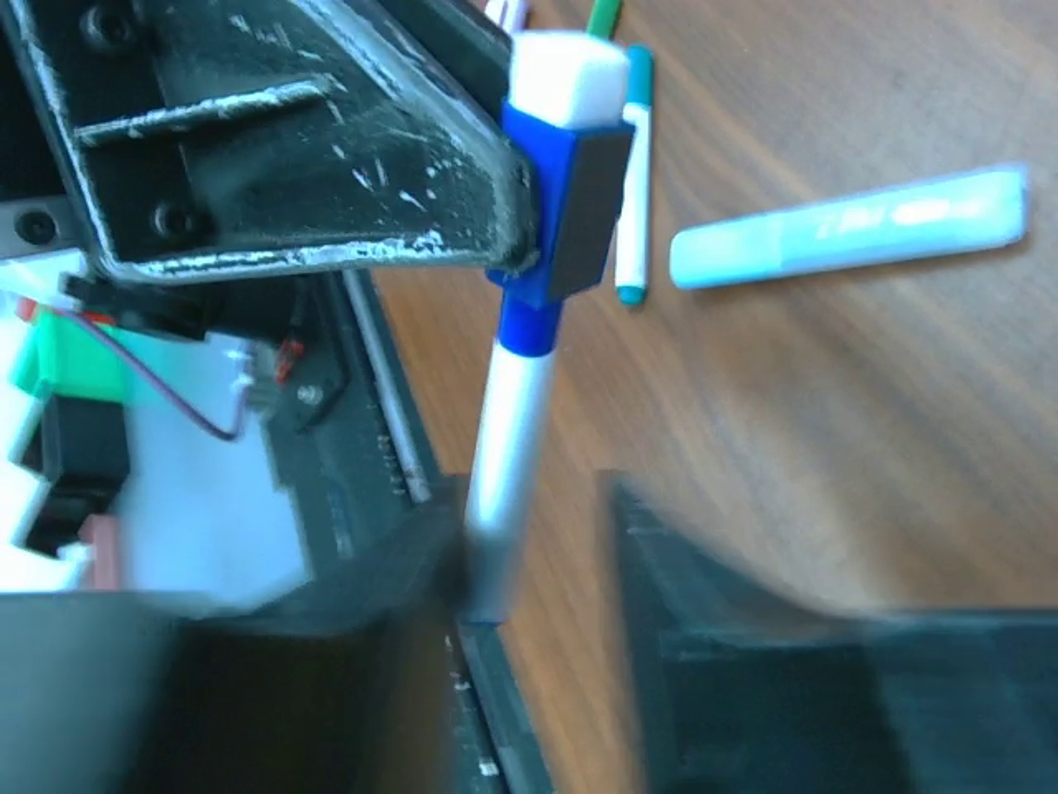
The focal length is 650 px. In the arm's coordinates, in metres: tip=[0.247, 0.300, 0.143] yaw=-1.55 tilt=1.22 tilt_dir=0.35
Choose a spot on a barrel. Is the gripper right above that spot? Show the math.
Barrel: pixel (505, 449)
Spot straight below the gripper: (767, 509)
Gap right in the picture ≈ 0.029 m (measured parallel to the ground, though from here the point appears left of the landing spot)
Gap up in the picture ≈ 0.001 m
Picture right, in the arm's axes = (cos(yaw), sin(yaw)) = (cos(-1.55), sin(-1.55)) = (0.021, -1.000)
Picture up, in the arm's axes = (-sin(yaw), cos(yaw)) = (1.000, 0.021)
Move = gap right * picture right + gap up * picture up = 0.029 * (0.021, -1.000) + 0.001 * (1.000, 0.021) = (0.002, -0.029) m
Goal = tip + move = (0.247, 0.300) + (0.002, -0.029) = (0.249, 0.271) m
Length of the move = sqrt(0.002^2 + (-0.029)^2) = 0.029 m
Lined up (within 0.02 m)? 0.029 >= 0.02, so no
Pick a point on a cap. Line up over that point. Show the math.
Cap: pixel (562, 199)
Spot straight below the gripper: (767, 509)
Gap right in the picture ≈ 0.056 m (measured parallel to the ground, though from here the point appears left of the landing spot)
Gap up in the picture ≈ 0.027 m
Picture right, in the arm's axes = (cos(yaw), sin(yaw)) = (cos(-1.55), sin(-1.55)) = (0.021, -1.000)
Picture up, in the arm's axes = (-sin(yaw), cos(yaw)) = (1.000, 0.021)
Move = gap right * picture right + gap up * picture up = 0.056 * (0.021, -1.000) + 0.027 * (1.000, 0.021) = (0.028, -0.055) m
Goal = tip + move = (0.247, 0.300) + (0.028, -0.055) = (0.275, 0.245) m
Length of the move = sqrt(0.028^2 + (-0.055)^2) = 0.062 m
Lined up to begin with (within 0.02 m)? 0.062 >= 0.02, so no
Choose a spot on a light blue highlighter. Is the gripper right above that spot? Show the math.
Light blue highlighter: pixel (852, 225)
Spot straight below the gripper: (767, 509)
Gap right in the picture ≈ 0.046 m
Gap up in the picture ≈ 0.093 m
Picture right, in the arm's axes = (cos(yaw), sin(yaw)) = (cos(-1.55), sin(-1.55)) = (0.021, -1.000)
Picture up, in the arm's axes = (-sin(yaw), cos(yaw)) = (1.000, 0.021)
Move = gap right * picture right + gap up * picture up = 0.046 * (0.021, -1.000) + 0.093 * (1.000, 0.021) = (0.094, -0.044) m
Goal = tip + move = (0.247, 0.300) + (0.094, -0.044) = (0.341, 0.256) m
Length of the move = sqrt(0.094^2 + (-0.044)^2) = 0.104 m
Lined up (within 0.02 m)? 0.104 >= 0.02, so no
